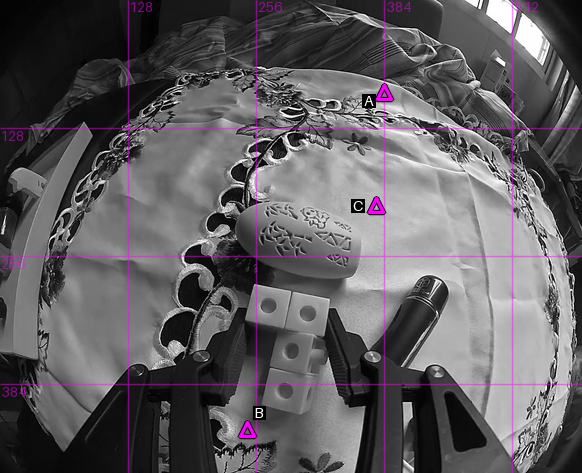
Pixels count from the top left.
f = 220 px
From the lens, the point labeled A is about 10 inches away.
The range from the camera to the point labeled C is 6 inches.
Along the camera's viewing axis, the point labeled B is 4 inches out.
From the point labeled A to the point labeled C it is 9 inches.
